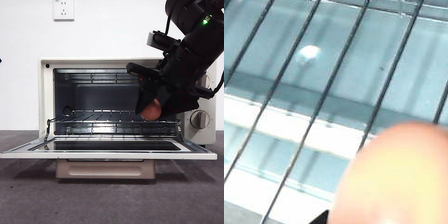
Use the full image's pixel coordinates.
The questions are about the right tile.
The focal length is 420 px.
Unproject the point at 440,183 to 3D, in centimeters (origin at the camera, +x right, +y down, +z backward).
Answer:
(2.4, 1.6, -9.3)

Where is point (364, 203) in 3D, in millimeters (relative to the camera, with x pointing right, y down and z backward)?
(6, 21, -96)

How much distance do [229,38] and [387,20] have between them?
0.111m

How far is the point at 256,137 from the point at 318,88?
0.046 meters

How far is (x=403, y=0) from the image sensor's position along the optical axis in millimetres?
257

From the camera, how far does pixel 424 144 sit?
0.330ft

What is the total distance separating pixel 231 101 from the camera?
24.7 centimetres

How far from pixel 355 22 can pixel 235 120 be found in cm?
9.5

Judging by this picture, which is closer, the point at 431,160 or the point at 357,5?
the point at 431,160

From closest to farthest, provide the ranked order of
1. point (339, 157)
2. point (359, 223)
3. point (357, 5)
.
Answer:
point (359, 223)
point (339, 157)
point (357, 5)

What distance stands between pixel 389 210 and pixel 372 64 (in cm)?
16.5

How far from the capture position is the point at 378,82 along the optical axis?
0.241m

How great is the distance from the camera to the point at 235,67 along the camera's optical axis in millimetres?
275

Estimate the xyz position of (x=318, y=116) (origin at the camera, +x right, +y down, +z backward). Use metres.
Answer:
(-0.009, 0.002, -0.214)

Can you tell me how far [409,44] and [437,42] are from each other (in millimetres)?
17

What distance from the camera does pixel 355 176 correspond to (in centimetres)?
10.3

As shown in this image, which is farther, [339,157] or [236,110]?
[236,110]

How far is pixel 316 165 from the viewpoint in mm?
215

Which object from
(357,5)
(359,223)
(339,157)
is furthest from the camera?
(357,5)

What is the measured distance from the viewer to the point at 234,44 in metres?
0.298

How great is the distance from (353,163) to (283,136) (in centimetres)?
11.7

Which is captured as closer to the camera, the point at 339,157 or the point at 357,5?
the point at 339,157

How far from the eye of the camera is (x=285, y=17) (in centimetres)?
29.4
